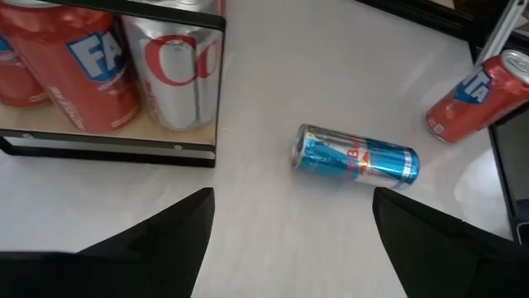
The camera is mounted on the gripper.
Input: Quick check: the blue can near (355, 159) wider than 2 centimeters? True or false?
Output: True.
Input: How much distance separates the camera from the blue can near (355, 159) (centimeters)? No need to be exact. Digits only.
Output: 28
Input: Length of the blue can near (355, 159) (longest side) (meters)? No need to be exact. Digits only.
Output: 0.14
